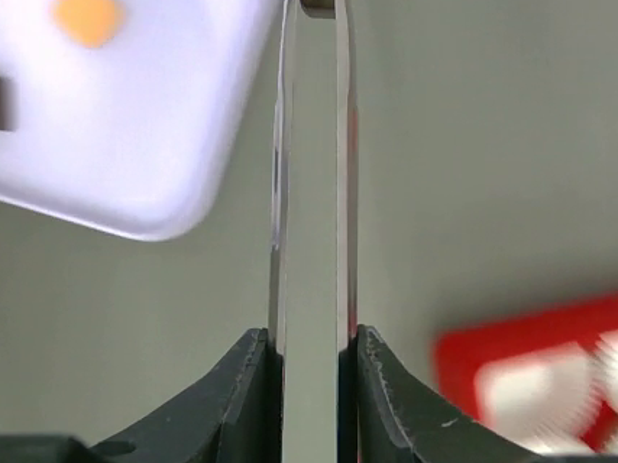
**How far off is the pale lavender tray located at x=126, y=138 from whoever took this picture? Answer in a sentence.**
The camera is 30.0cm from the pale lavender tray located at x=126, y=138.

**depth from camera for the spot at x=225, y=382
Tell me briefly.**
Close to 10.2cm.

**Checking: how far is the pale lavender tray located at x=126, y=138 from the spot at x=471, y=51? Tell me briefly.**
Close to 19.7cm.

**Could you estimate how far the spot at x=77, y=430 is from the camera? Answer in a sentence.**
Its depth is about 30.6cm.

